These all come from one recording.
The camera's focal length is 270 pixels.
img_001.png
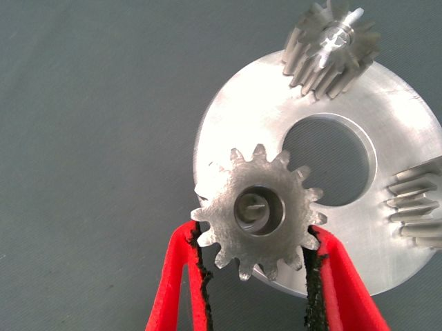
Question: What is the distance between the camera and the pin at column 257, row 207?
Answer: roughly 8.9 cm

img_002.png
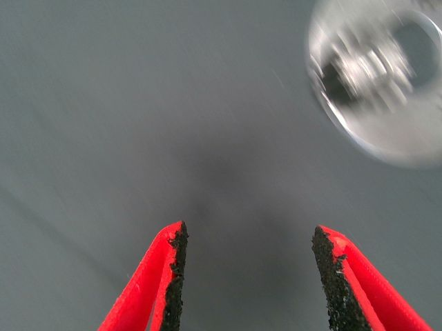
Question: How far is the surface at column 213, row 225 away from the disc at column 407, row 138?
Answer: roughly 13.3 cm

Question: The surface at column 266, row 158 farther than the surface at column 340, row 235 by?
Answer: roughly 7.2 cm

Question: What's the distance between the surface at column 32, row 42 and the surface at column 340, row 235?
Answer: roughly 17.0 cm

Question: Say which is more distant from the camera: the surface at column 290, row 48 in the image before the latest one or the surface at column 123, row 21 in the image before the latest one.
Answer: the surface at column 123, row 21 in the image before the latest one

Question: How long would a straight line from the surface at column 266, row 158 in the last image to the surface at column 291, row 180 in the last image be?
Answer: roughly 2.0 cm

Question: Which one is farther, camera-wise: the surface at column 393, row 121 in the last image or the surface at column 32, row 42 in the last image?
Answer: the surface at column 393, row 121 in the last image

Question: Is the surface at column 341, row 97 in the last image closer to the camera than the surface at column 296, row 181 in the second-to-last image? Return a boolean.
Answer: false

